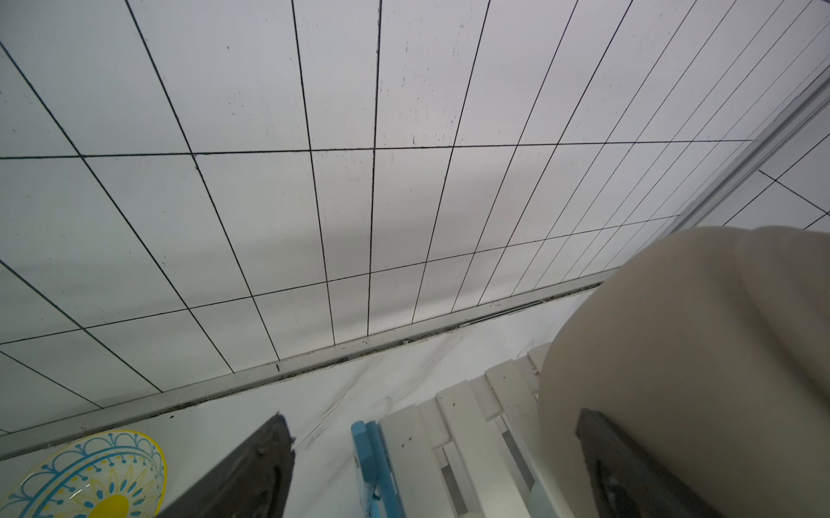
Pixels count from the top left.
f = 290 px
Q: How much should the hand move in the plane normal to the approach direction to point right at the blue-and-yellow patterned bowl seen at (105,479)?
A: Left by 32.4 cm and down by 22.6 cm
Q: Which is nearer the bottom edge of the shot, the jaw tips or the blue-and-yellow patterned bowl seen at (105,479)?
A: The blue-and-yellow patterned bowl seen at (105,479)
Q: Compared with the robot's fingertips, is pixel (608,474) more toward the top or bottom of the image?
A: Bottom
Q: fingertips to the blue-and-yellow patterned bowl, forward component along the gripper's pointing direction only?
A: 10.5 cm
